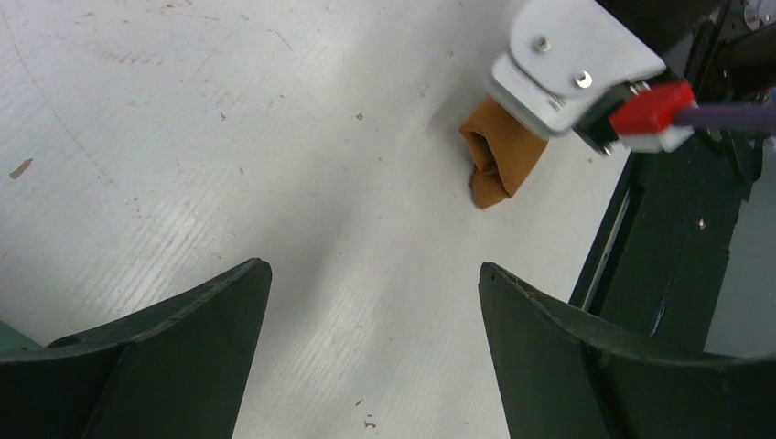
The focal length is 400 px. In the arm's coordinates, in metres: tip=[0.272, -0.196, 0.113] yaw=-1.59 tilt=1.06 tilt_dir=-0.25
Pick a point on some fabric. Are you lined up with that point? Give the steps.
Fabric: pixel (505, 148)
Where the gripper would land if lowered vertically: (316, 271)
Error right in the image ≈ 0.110 m
Error up in the image ≈ 0.078 m
Image right, in the arm's axes = (cos(yaw), sin(yaw)) = (cos(-1.59), sin(-1.59)) = (-0.019, -1.000)
Image up, in the arm's axes = (-sin(yaw), cos(yaw)) = (1.000, -0.019)
Move = error right · image right + error up · image up = 0.110 · (-0.019, -1.000) + 0.078 · (1.000, -0.019) = (0.076, -0.111) m
Target = tip + move = (0.272, -0.196) + (0.076, -0.111) = (0.348, -0.307) m
Distance to move = √(0.076² + (-0.111)²) = 0.135 m
Lined up (within 0.02 m)? 0.135 ≥ 0.02, so no
